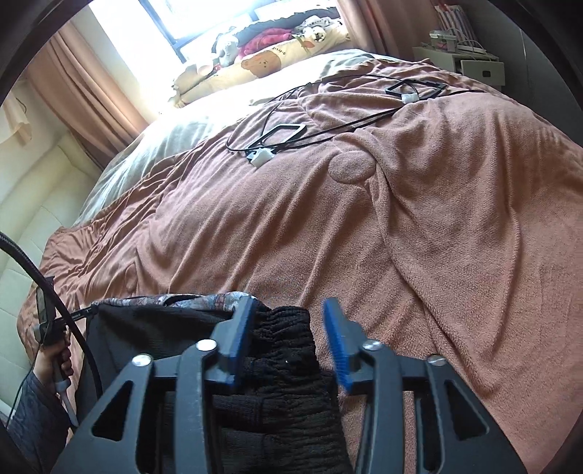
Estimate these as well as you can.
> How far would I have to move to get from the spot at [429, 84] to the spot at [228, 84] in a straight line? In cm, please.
95.9 cm
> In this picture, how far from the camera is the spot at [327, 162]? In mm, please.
259 mm
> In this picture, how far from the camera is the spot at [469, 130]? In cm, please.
18.3 cm
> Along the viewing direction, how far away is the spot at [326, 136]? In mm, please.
306 mm
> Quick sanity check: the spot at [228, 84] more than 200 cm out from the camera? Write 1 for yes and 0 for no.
0
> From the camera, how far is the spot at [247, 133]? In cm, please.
44.7 cm
